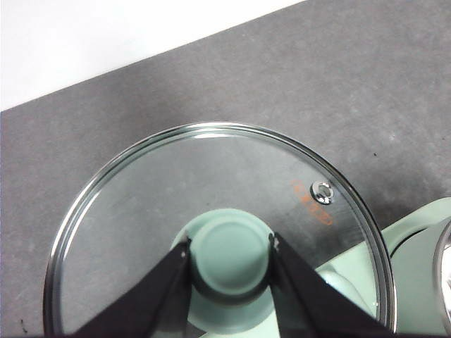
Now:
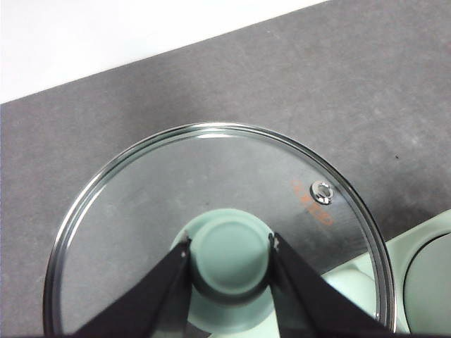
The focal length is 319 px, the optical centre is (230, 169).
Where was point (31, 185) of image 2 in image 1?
[8, 202]
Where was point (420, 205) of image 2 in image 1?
[399, 200]
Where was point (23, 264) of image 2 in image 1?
[2, 282]
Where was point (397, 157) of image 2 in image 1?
[375, 154]
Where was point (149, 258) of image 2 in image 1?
[130, 269]
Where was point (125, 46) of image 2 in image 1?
[99, 57]
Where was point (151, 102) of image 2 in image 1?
[127, 111]
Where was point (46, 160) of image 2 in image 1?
[22, 176]
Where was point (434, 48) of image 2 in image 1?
[409, 43]
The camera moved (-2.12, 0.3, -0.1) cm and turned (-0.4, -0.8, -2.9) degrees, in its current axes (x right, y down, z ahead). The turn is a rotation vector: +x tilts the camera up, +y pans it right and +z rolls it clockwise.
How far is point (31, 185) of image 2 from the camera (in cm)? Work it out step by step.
Same point in image 1: (8, 202)
Lens distortion: small
Corrected for the turn = (8, 202) rotated by (0.4, 0.8, 2.9) degrees = (13, 188)
Parallax in x = 13 - 31 = -18 px
Pixels from centre = 13 - 230 = -217 px
Depth = (focal length · move right - pixels from centre · move ahead) / parallax = (319 · (-2.12) - (-217) · (-0.1)) / (-18) = (-676.28 - 21.7) / (-18) = -697.98 / (-18) = 38.8 cm
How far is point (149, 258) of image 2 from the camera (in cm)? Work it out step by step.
Same point in image 1: (130, 269)
Lens distortion: small
Corrected for the turn = (130, 269) rotated by (0.4, 0.8, 2.9) degrees = (130, 261)
Parallax in x = 130 - 149 = -19 px
Pixels from centre = 130 - 230 = -100 px
Depth = (focal length · move right - pixels from centre · move ahead) / parallax = (319 · (-2.12) - (-100) · (-0.1)) / (-19) = (-676.28 - 10) / (-19) = -686.28 / (-19) = 36.1 cm
